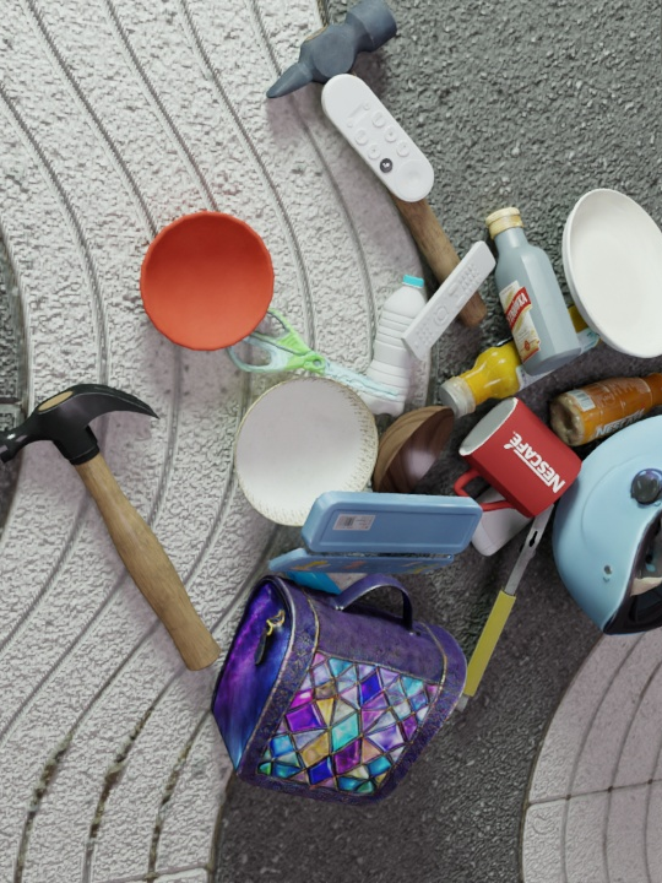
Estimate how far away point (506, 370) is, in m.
1.14
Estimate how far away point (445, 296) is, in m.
1.08
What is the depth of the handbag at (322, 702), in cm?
111.3
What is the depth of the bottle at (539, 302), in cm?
111.0
